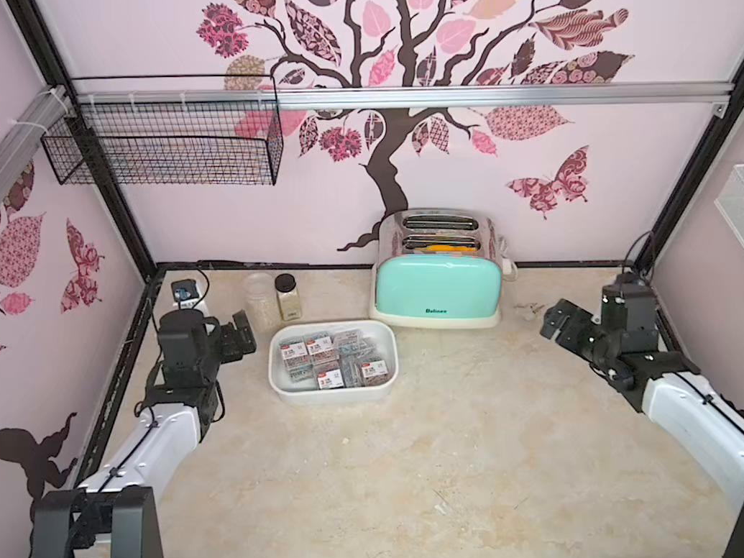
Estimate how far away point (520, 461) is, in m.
0.928
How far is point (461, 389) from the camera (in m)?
1.021
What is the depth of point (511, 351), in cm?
107.9
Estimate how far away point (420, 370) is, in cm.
106.2
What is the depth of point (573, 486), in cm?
90.1
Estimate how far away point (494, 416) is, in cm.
98.9
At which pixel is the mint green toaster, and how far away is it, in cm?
(439, 267), 99.5 cm
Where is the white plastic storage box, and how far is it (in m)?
(328, 362), 1.014 m
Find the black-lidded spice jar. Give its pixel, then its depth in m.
(289, 308), 1.098 m
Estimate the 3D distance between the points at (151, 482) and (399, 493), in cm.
49.0
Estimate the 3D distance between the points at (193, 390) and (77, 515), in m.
0.222
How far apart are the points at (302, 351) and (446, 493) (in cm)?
37.3
